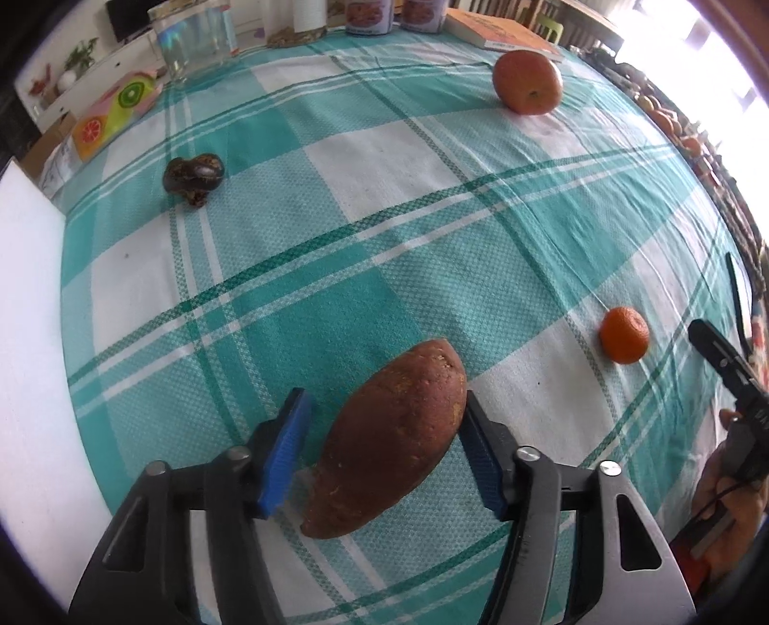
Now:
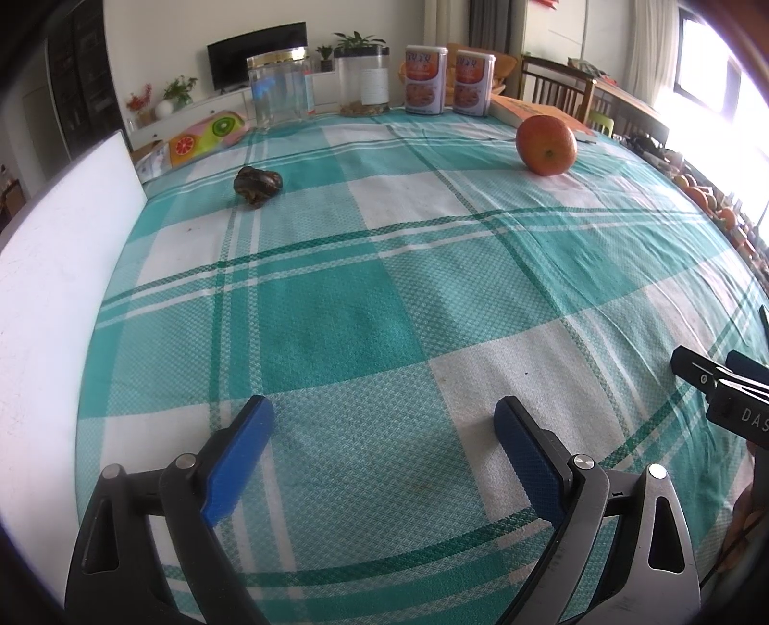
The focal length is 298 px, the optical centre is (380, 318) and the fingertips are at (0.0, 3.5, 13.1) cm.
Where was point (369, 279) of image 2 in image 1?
[373, 301]
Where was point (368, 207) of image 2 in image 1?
[341, 187]
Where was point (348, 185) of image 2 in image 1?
[307, 153]
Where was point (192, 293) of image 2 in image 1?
[168, 355]
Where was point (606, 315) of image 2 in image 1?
[601, 300]
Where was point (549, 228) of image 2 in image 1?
[543, 193]
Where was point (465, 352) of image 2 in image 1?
[487, 375]
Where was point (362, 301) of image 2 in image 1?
[374, 337]
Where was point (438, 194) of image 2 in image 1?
[420, 157]
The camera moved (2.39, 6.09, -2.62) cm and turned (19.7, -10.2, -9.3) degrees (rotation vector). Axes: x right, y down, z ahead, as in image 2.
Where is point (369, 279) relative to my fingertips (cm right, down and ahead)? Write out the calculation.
Match in image 1: (373, 301)
Lens distortion: small
Without the rotation = (373, 301) rotated by (-19.7, 10.2, 9.3) degrees = (422, 410)
Disparity in y = 410 − 279 = 131 px
Pixels from centre = 410 − 318 = 92 px
Depth = (focal length × move down − pixels from centre × move ahead) / disparity = (298 × 6.09 − 92 × (-2.62)) / 131 = (1814.82 − (-241.04)) / 131 = 2055.86 / 131 = 15.7 cm
Right of the camera = (x − centre x) × depth / focal length = (369 − 380) × 15.7 / 298 = -0.6 cm
Down from the camera = (y − centre y) × depth / focal length = (279 − 318) × 15.7 / 298 = -2.1 cm
Offset = (right, down, depth) − fingertips = (-0.6, -2.1, 15.7) − (0.0, 3.5, 13.1) = (-0.6, -5.6, 2.6) cm
If I closed now, would that point be between the fingertips? no
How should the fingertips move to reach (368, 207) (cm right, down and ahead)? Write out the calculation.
Match in image 1: (341, 187)
Lens distortion: small
Without the rotation = (341, 187) rotated by (-19.7, 10.2, 9.3) degrees = (407, 297)
Disparity in y = 297 − 207 = 90 px
Pixels from centre = 297 − 318 = -21 px
Depth = (focal length × move down − pixels from centre × move ahead) / disparity = (298 × 6.09 − (-21) × (-2.62)) / 90 = (1814.82 − 55.02) / 90 = 1759.8 / 90 = 19.6 cm
Right of the camera ≈ -0.9 cm
Down from the camera ≈ -7.7 cm
Offset = (right, down, depth) − fingertips = (-0.9, -7.7, 19.6) − (0.0, 3.5, 13.1) = (-0.9, -11.2, 6.5) cm
If I closed now, would that point be between the fingertips? no
